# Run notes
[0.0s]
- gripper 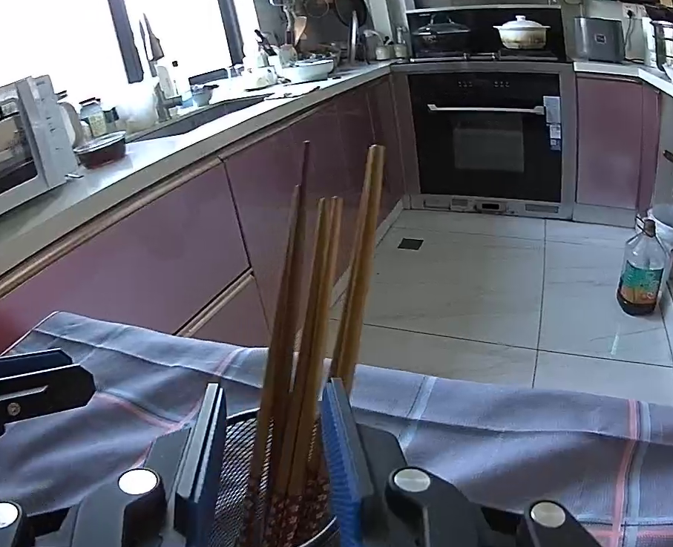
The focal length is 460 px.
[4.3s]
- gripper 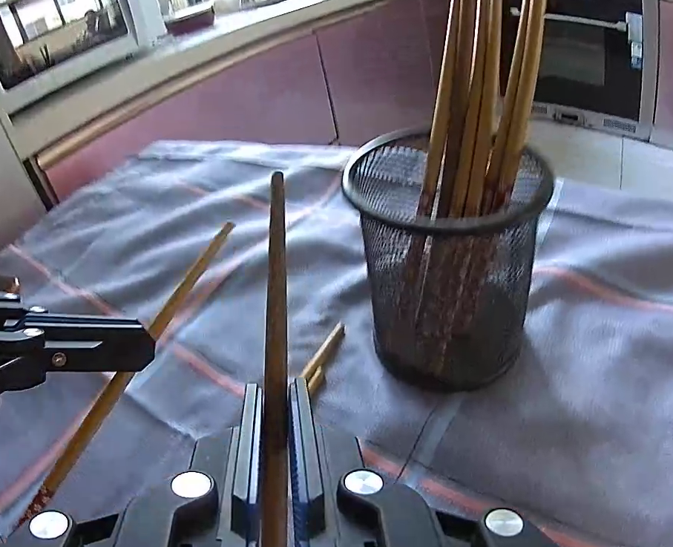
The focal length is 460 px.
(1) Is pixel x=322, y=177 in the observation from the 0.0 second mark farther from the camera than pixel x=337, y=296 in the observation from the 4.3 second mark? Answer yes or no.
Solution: yes
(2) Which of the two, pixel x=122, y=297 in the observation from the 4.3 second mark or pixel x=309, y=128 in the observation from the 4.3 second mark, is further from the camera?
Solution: pixel x=309, y=128 in the observation from the 4.3 second mark
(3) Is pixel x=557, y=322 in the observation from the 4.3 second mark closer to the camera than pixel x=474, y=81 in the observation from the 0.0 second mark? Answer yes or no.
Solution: yes
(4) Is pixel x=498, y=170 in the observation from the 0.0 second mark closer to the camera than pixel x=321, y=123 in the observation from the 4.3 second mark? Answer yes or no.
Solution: no
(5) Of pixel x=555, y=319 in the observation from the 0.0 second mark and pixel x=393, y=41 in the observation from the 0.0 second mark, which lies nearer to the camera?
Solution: pixel x=555, y=319 in the observation from the 0.0 second mark
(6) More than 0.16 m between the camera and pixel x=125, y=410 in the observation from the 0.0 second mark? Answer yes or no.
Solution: yes
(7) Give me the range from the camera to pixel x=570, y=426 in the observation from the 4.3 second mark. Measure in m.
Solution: 0.18 m
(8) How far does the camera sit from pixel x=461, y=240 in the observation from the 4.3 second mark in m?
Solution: 0.15 m
